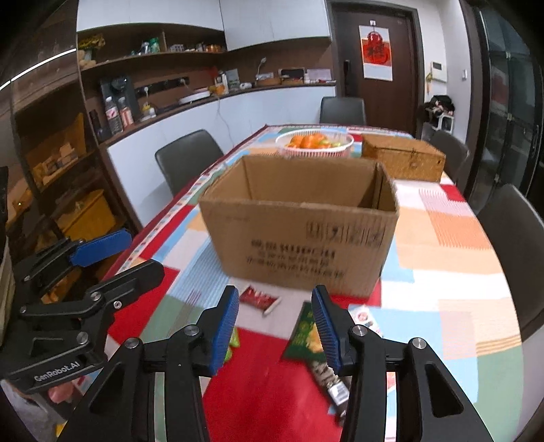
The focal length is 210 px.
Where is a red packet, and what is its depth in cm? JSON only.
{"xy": [258, 299], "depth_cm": 28.2}
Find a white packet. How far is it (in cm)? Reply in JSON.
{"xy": [366, 316], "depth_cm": 24.3}
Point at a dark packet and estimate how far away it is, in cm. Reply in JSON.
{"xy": [326, 377], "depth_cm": 18.8}
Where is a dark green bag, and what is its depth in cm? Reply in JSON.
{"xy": [304, 335], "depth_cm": 22.6}
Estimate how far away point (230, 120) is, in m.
1.61
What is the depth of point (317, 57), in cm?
152.2
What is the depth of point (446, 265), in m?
0.28
